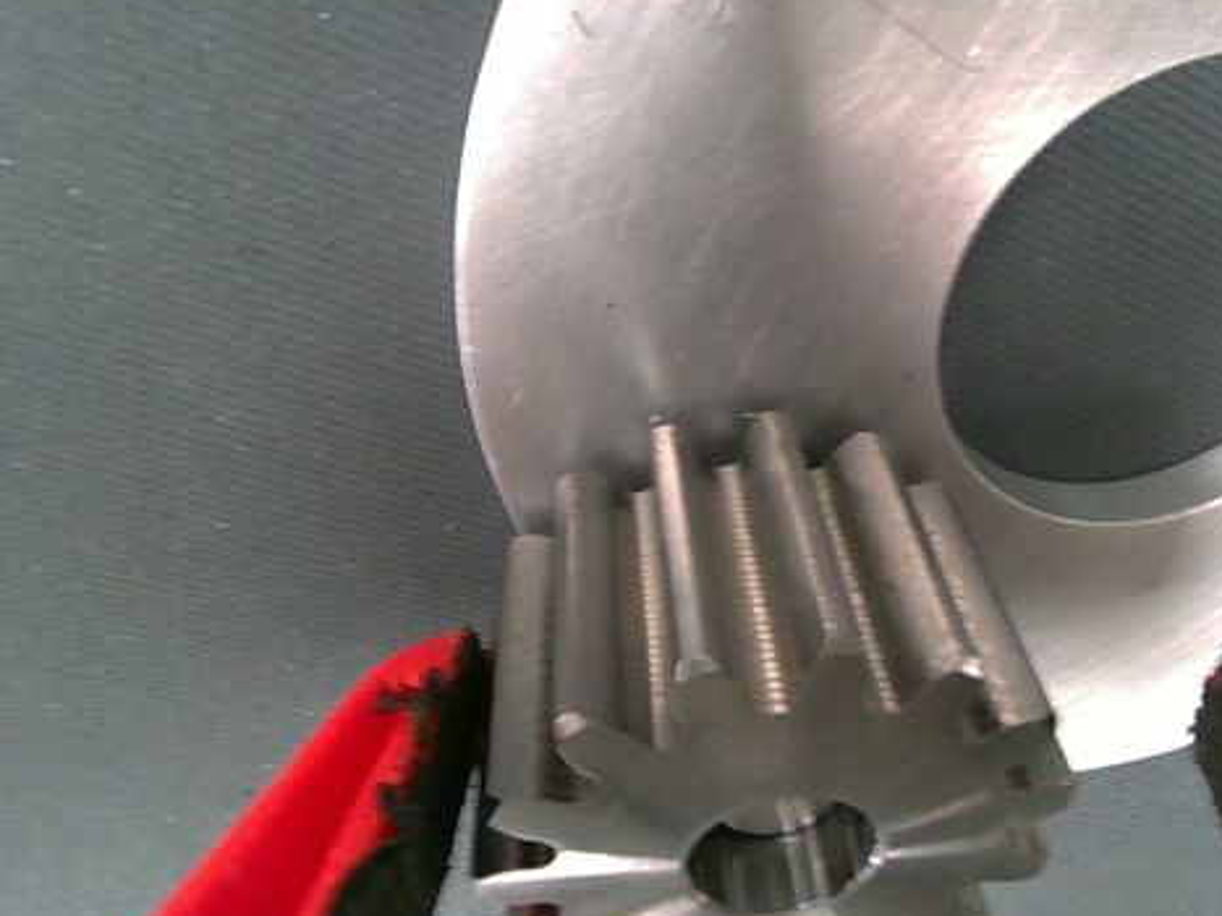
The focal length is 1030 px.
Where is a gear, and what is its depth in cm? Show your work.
Position in the image: (770, 744)
Edge pixels: (495, 691), (1053, 726)
Span in pixels = sqrt((1053 - 495)**2 + (726 - 691)**2) = 559 px
Real span ~ 4.4 cm
Depth = focal length * real span / span in pixels = 1030 * 4.4 / 559 = 8.1 cm
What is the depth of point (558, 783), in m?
0.077
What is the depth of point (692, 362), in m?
0.096
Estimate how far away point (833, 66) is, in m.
0.083
